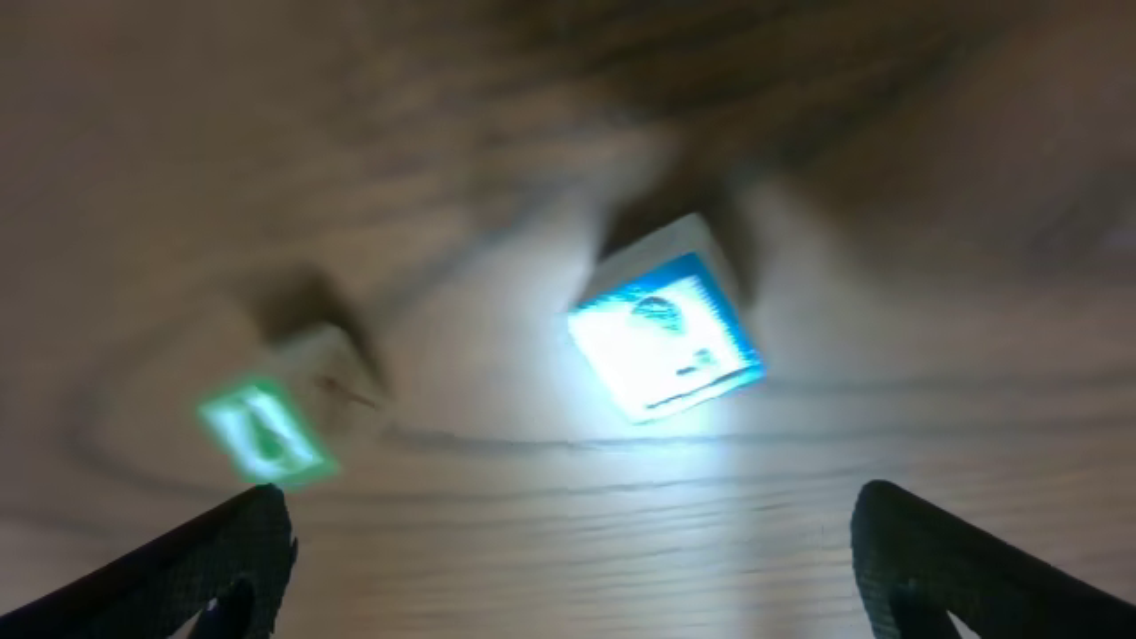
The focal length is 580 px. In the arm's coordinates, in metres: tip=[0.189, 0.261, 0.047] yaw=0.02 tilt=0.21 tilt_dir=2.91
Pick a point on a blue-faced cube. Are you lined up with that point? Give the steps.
Blue-faced cube: pixel (666, 338)
Spot straight below the gripper: (611, 367)
Offset right in the picture ≈ 0.013 m
Offset up in the picture ≈ 0.023 m
Picture right, in the arm's axes = (cos(yaw), sin(yaw)) = (cos(0.02), sin(0.02)) = (1.000, 0.020)
Picture up, in the arm's axes = (-sin(yaw), cos(yaw)) = (-0.020, 1.000)
Move = offset right · picture right + offset up · picture up = 0.013 · (1.000, 0.020) + 0.023 · (-0.020, 1.000) = (0.013, 0.023) m
Target = tip + move = (0.189, 0.261) + (0.013, 0.023) = (0.202, 0.284) m
Distance to move = √(0.013² + 0.023²) = 0.026 m
Lined up (within 0.02 m)? 0.026 ≥ 0.02, so no
